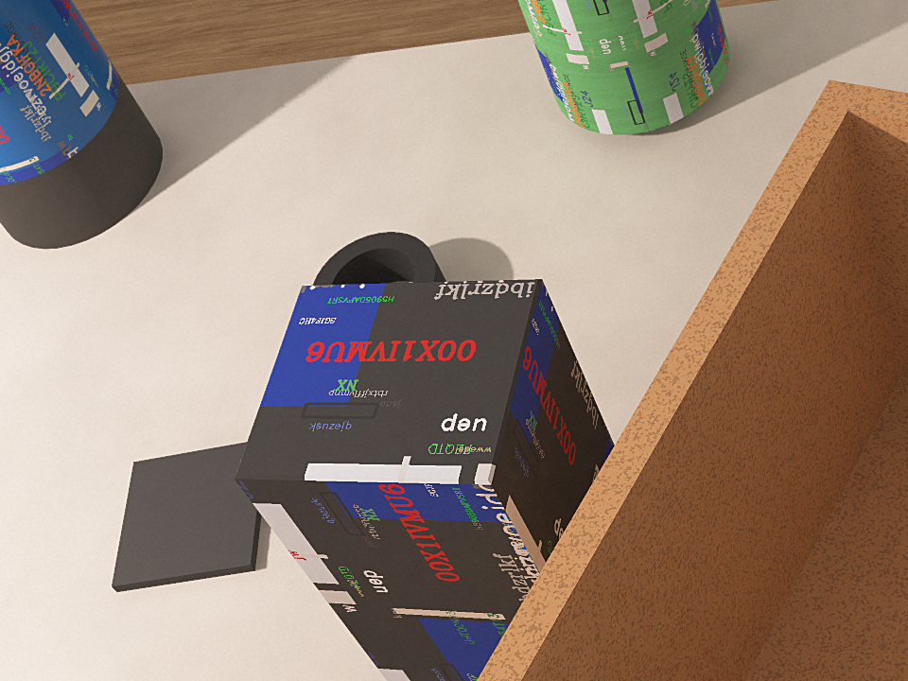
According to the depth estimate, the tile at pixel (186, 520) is fifty-seven centimetres from the camera.
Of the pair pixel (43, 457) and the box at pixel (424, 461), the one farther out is pixel (43, 457).
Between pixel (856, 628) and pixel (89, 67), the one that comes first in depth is pixel (856, 628).
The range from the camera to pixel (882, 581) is forty-eight centimetres.
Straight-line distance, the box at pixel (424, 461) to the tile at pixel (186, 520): nineteen centimetres.
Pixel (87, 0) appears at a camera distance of two hundred twenty-four centimetres.
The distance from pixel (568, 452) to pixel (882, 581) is ten centimetres.
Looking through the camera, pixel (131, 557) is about fifty-seven centimetres away.
